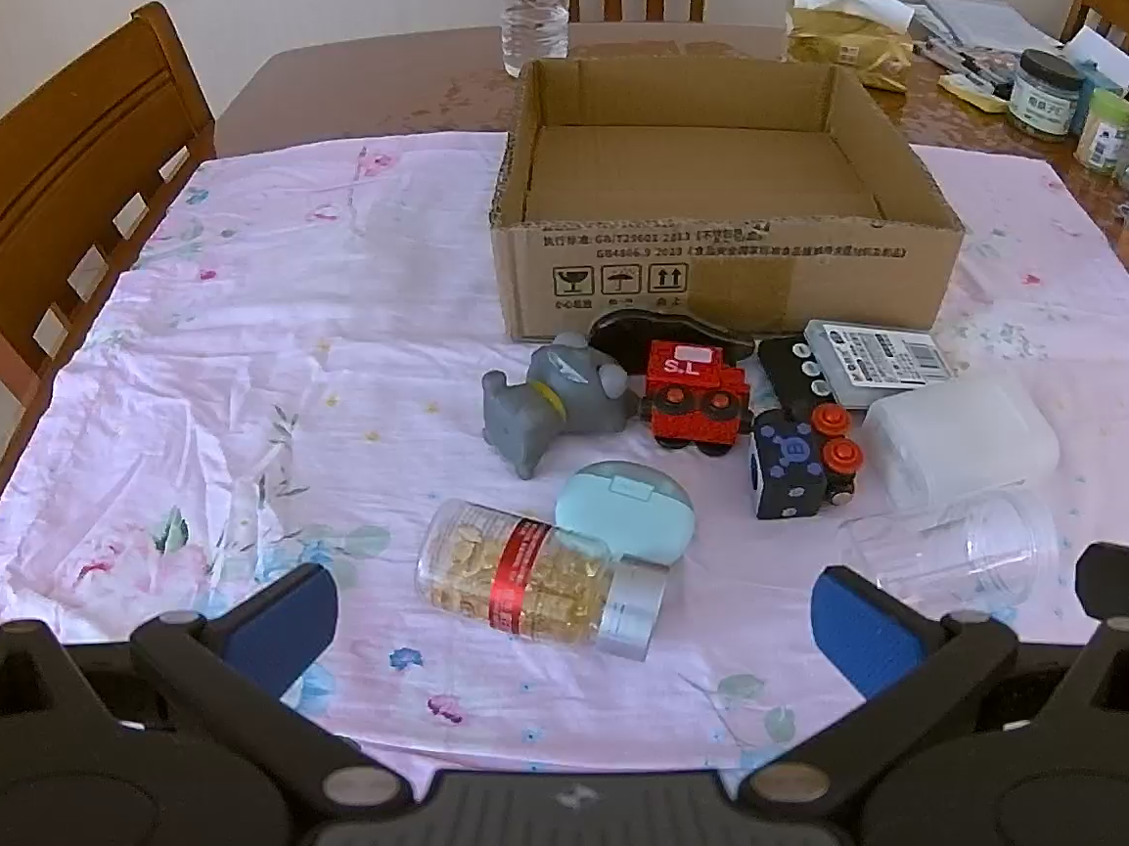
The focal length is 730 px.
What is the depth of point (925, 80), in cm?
67.2
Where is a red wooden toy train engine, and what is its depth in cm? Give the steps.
Position in the image: (695, 397)
Edge pixels: (646, 392), (746, 405)
Apparent size = sqrt((746 - 646)**2 + (405 - 392)**2) = 101 px
Real size ~ 4.7 cm
Distance from the camera = focal length * real size / apparent size = 730 * 4.7 / 101 = 34.0 cm
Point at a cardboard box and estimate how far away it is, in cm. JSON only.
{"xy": [744, 194], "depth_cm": 48.0}
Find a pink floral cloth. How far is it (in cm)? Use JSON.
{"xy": [271, 397], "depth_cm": 36.8}
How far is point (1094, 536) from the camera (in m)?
0.299
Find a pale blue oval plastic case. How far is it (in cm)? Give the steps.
Position in the image: (630, 508)
Edge pixels: (569, 479), (690, 539)
Apparent size = sqrt((690 - 569)**2 + (539 - 479)**2) = 135 px
Real size ~ 5.8 cm
Distance from the camera = focal length * real size / apparent size = 730 * 5.8 / 135 = 31.4 cm
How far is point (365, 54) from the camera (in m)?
0.722
